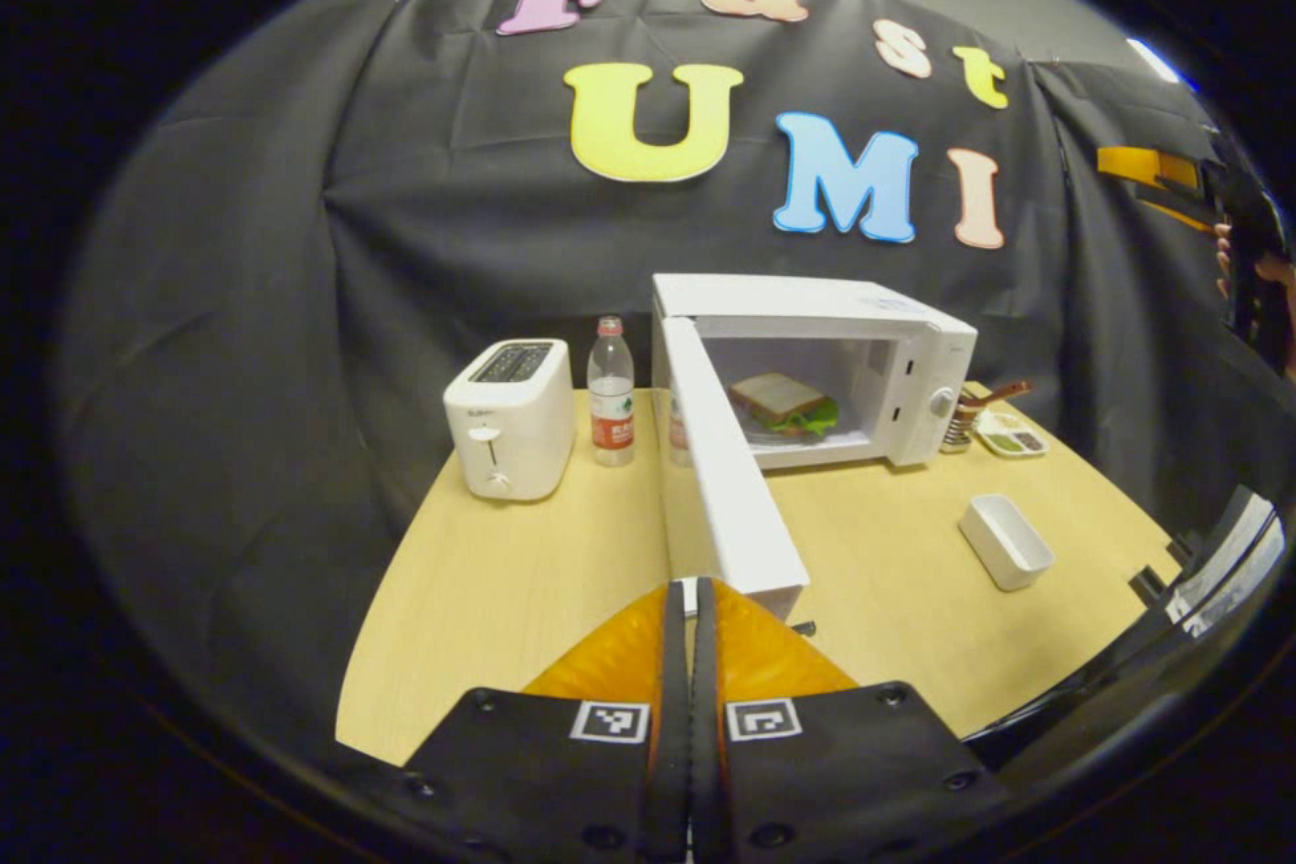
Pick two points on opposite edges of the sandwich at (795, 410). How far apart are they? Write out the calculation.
Actual size ≈ 17.7 cm
Opposite edges: (735, 383), (832, 427)
Apparent size = sqrt((832 - 735)^2 + (427 - 383)^2) = 107 px
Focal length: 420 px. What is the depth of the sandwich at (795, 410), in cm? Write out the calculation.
Distance = focal length * actual size / apparent size = 420 * 17.7 / 107 = 69.5 cm
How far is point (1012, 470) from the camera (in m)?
0.614
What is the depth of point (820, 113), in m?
0.693
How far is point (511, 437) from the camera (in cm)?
46.4
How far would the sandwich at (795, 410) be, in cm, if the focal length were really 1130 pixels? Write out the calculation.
Distance = focal length * actual size / apparent size = 1130 * 17.7 / 107 = 186.9 cm
